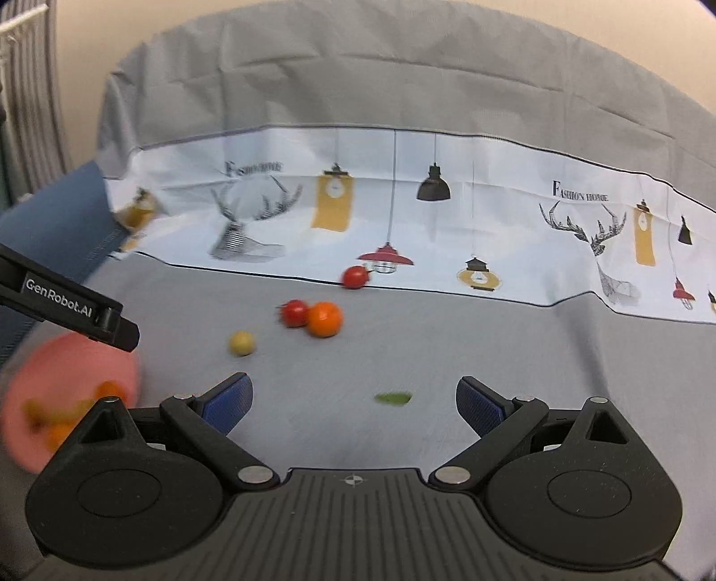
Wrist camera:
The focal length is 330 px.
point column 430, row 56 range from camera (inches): 17.8
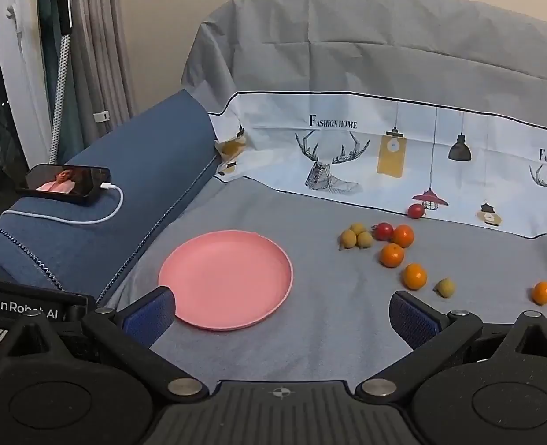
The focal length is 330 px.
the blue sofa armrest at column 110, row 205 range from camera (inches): 16.8
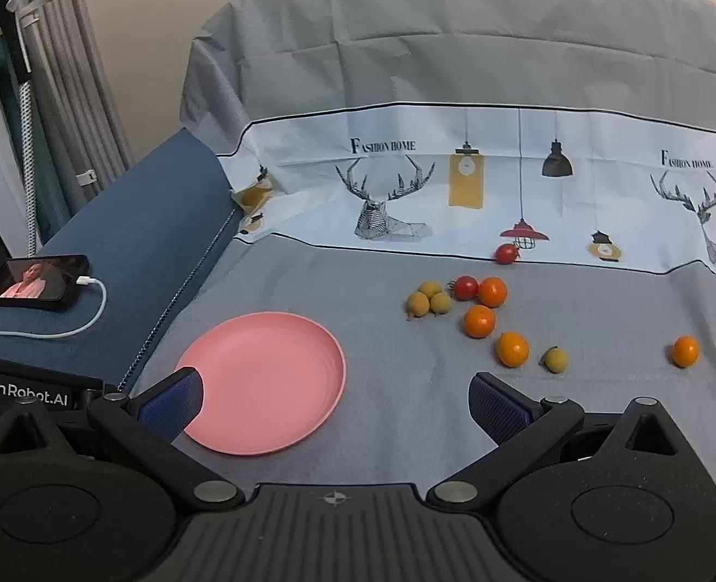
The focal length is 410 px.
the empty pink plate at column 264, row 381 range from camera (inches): 17.4
